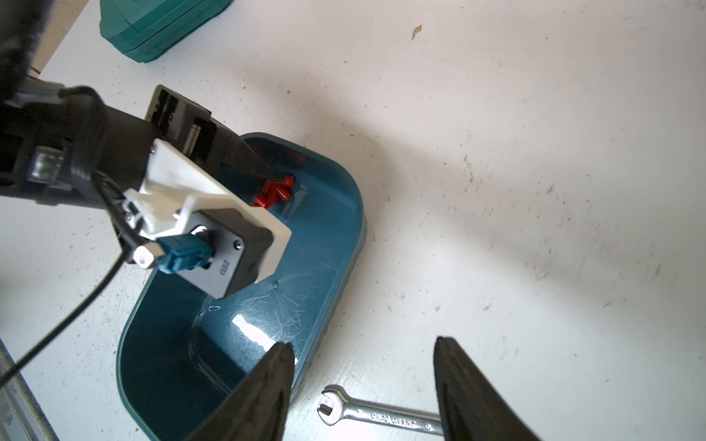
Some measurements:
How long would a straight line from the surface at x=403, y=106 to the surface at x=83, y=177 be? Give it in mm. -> 261mm
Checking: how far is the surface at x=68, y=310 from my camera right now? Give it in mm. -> 325mm
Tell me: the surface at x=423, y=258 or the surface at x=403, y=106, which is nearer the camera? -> the surface at x=423, y=258
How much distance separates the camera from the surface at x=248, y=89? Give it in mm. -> 331mm
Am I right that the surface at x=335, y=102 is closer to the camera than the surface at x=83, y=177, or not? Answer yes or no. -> no
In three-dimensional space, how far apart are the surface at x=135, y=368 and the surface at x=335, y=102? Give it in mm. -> 322mm
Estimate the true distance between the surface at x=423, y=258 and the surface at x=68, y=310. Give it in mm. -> 457mm
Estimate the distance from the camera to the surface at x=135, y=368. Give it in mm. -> 230mm
